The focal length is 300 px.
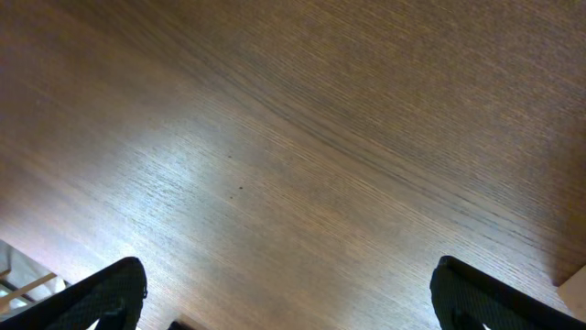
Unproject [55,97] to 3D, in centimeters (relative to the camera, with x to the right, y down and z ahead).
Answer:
(-26.6, -7.6, 32.7)

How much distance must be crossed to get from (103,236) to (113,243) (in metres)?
0.015

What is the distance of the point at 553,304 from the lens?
0.811ft

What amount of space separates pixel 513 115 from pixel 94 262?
19.96 inches

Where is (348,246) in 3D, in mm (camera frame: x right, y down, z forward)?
(52, 77, 285)

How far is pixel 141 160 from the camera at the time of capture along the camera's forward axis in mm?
323

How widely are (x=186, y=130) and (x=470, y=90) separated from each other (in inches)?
9.74

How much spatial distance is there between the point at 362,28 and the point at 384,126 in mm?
76

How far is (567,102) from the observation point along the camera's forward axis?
19.9 centimetres

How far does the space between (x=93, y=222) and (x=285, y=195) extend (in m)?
0.271

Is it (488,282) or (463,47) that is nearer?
(488,282)

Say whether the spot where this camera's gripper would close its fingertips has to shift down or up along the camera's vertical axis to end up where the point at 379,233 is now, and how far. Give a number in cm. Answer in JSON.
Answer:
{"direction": "down", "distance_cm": 2.8}

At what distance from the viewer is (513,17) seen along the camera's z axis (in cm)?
19.2

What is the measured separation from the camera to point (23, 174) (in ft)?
1.276

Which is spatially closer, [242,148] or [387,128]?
[387,128]

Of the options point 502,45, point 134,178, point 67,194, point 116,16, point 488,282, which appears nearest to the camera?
point 488,282

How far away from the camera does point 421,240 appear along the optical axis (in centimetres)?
26.2

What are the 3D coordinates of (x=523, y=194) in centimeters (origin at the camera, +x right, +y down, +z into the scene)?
(17.6, 2.2, 22.6)

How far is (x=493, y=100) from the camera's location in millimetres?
211

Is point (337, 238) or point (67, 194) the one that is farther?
point (67, 194)

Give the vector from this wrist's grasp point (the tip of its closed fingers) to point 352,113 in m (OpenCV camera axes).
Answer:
(0.049, -0.077, 0.147)

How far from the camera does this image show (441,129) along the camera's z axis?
22.7 centimetres

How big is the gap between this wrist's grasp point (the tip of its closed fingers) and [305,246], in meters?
0.210

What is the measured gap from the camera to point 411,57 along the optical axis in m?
0.217

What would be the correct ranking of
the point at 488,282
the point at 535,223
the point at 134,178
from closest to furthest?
the point at 488,282, the point at 535,223, the point at 134,178

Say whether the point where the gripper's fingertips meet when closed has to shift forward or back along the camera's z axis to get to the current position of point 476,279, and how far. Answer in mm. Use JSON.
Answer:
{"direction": "back", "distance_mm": 20}

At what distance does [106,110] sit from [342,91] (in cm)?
25.0
